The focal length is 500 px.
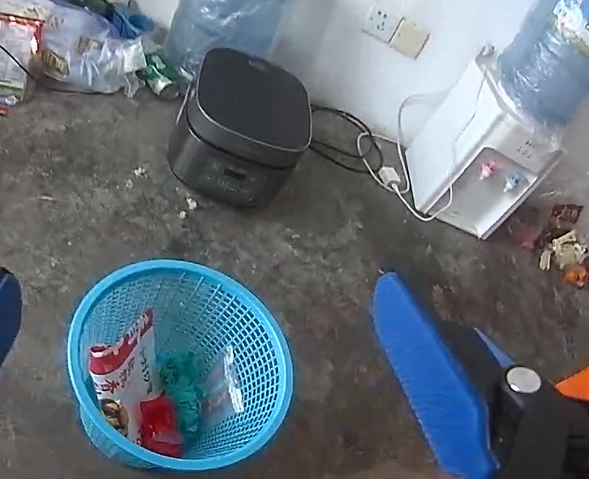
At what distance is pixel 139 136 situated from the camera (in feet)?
3.226

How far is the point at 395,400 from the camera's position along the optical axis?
89.9cm

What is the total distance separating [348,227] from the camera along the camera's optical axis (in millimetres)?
1129

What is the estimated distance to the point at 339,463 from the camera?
2.530ft

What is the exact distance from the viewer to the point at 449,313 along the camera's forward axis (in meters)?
1.120

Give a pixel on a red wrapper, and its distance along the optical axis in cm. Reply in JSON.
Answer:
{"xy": [159, 424], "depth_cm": 61.6}

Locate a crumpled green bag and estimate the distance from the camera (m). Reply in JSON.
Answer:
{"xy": [183, 379], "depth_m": 0.674}

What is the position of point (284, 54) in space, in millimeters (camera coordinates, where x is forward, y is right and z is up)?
(1301, -18, 500)

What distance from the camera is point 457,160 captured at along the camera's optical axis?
47.28 inches

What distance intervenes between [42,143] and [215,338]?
0.522m

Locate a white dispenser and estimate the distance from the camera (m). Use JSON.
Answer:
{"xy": [483, 153], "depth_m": 1.151}

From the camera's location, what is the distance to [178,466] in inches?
17.45

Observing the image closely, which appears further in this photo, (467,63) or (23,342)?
(467,63)

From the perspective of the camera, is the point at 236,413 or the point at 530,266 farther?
the point at 530,266

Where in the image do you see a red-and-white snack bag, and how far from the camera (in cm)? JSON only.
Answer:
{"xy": [122, 367], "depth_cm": 55.7}

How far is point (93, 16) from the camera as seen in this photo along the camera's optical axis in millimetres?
1005

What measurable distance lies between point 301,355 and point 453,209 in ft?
2.174

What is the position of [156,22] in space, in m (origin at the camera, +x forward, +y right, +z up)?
(1.244, -0.372, 0.596)

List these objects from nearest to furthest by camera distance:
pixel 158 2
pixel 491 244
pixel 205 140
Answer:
pixel 205 140, pixel 158 2, pixel 491 244

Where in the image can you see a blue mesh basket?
(256, 322)

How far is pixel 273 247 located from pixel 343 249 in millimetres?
176

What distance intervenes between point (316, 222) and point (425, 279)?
0.302 meters

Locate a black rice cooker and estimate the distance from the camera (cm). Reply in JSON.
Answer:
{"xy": [240, 128], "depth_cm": 83.9}
